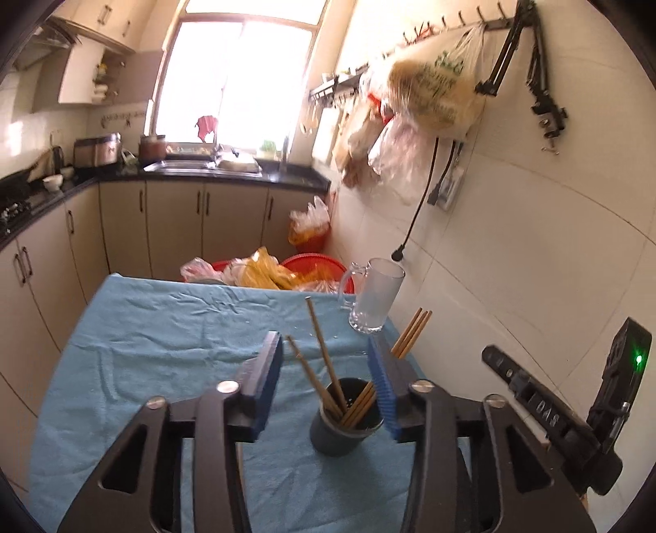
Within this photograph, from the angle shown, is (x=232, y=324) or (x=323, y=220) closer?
(x=232, y=324)

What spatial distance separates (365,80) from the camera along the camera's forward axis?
2.111 ft

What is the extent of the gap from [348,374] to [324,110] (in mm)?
1659

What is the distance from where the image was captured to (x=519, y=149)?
0.356 meters

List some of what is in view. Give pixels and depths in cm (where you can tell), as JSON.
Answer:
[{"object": "blue cloth", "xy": [163, 328], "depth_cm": 39.3}, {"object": "clear glass mug", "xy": [375, 299]}, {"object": "green light", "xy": [639, 359]}, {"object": "tiled wall", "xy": [533, 245], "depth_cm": 35.2}, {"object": "dark grey cup", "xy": [344, 422]}]

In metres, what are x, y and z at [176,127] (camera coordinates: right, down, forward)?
(-1.150, -1.119, 1.447)

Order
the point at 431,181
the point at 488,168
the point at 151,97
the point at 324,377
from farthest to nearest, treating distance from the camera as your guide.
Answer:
the point at 151,97
the point at 431,181
the point at 488,168
the point at 324,377

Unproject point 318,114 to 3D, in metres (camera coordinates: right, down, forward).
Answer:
(-0.054, -1.111, 1.516)

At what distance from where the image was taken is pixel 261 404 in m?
0.081

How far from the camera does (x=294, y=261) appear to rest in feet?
3.337

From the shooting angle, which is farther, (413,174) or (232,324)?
(413,174)

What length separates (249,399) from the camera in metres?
0.077

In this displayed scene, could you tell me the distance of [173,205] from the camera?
3.970 feet

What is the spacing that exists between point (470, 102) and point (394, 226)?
1.561ft

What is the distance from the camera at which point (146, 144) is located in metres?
1.209

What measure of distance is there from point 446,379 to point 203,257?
1428 millimetres

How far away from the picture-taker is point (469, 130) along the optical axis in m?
0.475

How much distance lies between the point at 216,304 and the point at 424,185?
0.605 m
